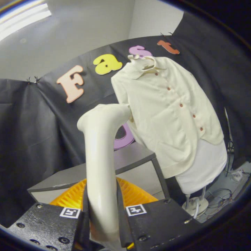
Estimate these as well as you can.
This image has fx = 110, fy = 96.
- What's the depth to the cream garment steamer at [100, 153]? Report lengths in centimetres.
= 12.0
- What's the distance from my viewpoint to pixel [46, 98]? Report lengths in centimetres.
= 77.3
- farther from camera: pixel [9, 124] or pixel [141, 174]?
= pixel [9, 124]
- Range to the cream buttoned shirt at [173, 111]? Report lengths in centimetres.
= 44.7
- Estimate the true distance between the cream buttoned shirt at [173, 111] and the cream garment steamer at [100, 153]. Report lengths in centimetres.
= 41.4
